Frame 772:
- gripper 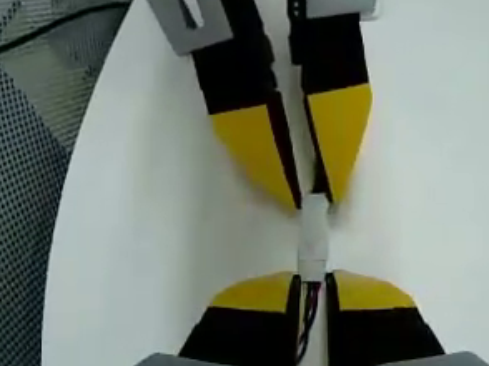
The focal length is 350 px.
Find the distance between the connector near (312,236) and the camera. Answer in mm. 138 mm from the camera.
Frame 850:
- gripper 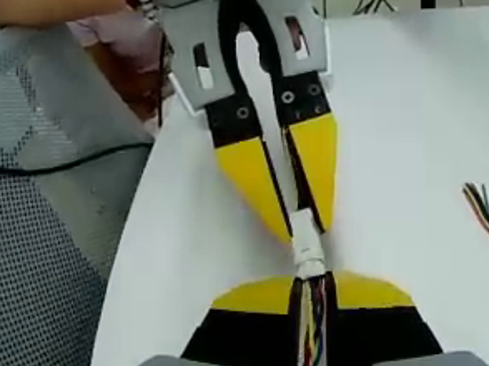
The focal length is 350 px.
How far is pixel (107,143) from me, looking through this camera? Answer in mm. Roughly 309 mm from the viewpoint.
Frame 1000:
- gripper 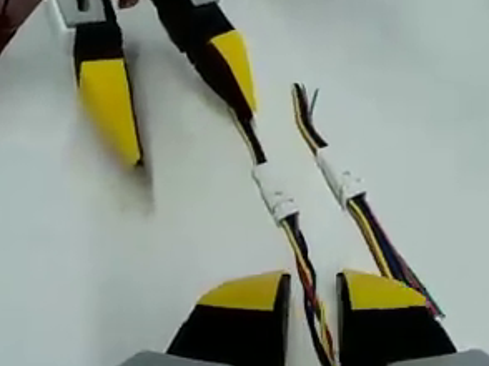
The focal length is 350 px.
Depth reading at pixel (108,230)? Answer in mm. About 157 mm.
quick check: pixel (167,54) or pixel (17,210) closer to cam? Pixel (17,210) is in front.
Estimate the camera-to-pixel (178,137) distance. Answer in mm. 196 mm.
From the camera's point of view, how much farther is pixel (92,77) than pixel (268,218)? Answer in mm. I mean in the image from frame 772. I'd say 77 mm.
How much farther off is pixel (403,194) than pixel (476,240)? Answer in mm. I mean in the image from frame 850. Estimated 44 mm.
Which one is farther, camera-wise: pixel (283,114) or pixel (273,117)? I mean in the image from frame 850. Pixel (273,117) is the more distant one.
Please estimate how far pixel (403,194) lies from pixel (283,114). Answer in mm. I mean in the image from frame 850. approx 125 mm
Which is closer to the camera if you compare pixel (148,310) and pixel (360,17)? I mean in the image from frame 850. The nearer one is pixel (148,310).
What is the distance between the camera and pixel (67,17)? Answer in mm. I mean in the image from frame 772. I'd estimate 212 mm.
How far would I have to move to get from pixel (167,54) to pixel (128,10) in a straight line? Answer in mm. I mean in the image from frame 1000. I get 125 mm.
